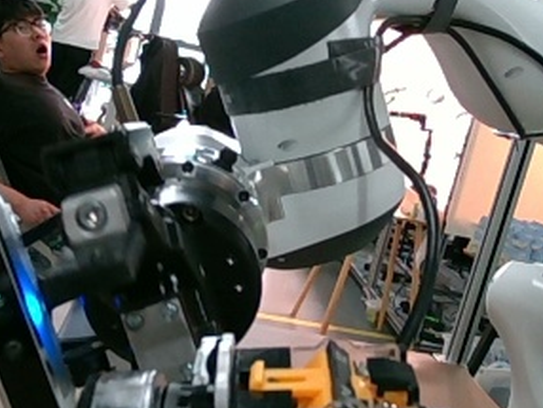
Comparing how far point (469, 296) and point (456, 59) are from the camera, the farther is point (469, 296).
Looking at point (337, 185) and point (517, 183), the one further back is point (517, 183).
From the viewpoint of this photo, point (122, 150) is 27.8 cm away.
